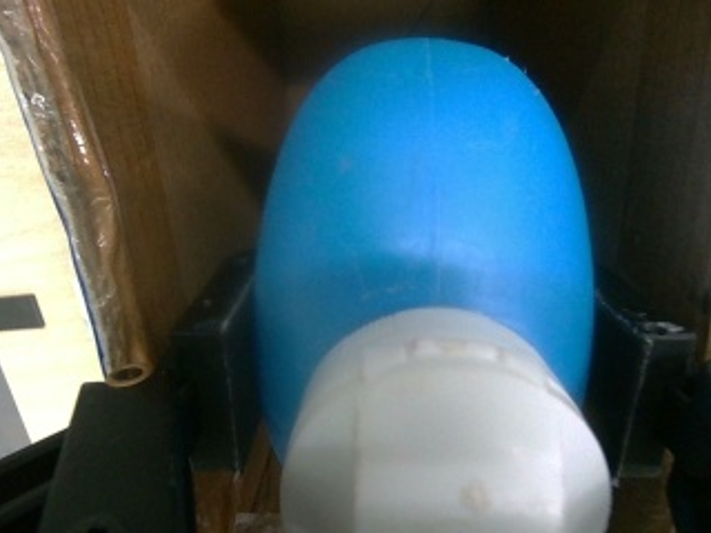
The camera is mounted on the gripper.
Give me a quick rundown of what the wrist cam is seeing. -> A blue container with a white cap sits between two black gripper fingers, seen close up from the cap end. Behind it are brown surfaces that look like the inside of a box. A strip of shiny clear plastic or tape runs down the left side, with a pale surface beyond it.
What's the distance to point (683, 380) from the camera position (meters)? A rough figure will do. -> 0.07
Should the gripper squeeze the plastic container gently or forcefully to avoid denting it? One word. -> Gently
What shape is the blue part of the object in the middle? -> It looks like a rounded, elongated oval from this angle.
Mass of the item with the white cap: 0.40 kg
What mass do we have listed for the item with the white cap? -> It's listed at 0.40 kg.
